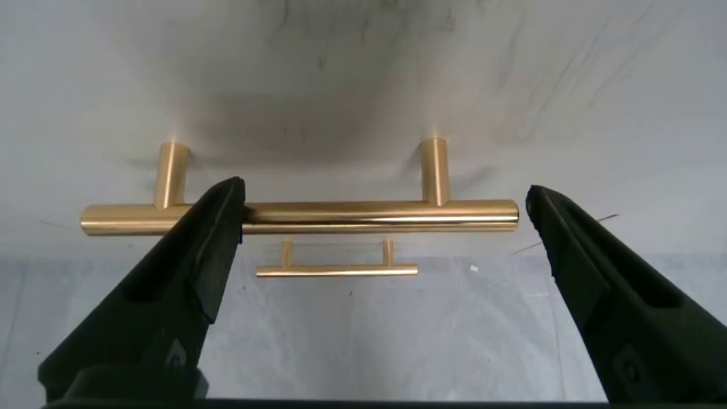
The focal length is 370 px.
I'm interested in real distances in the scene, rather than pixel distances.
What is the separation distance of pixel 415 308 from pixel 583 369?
0.241 meters

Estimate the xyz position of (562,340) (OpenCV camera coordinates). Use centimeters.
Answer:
(27.8, 19.1, 51.1)

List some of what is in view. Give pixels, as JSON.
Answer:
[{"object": "bottom handle", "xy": [335, 270]}]

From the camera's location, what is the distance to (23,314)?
53.1 cm

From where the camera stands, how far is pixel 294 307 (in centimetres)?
52.5

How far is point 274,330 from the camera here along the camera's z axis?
1.699 ft

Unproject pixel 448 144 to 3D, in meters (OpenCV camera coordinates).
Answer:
(0.036, -0.024, 0.156)

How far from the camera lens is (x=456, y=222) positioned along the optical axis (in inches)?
5.87

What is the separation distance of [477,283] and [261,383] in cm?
32.8

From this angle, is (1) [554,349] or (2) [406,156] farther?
(1) [554,349]

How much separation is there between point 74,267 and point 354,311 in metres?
0.420

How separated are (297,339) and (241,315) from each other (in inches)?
3.38

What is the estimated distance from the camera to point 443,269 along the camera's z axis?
53.6 centimetres

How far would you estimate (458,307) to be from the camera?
524 mm

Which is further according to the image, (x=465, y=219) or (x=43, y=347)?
(x=43, y=347)

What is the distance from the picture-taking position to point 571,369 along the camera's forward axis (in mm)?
501

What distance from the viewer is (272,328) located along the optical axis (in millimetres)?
518
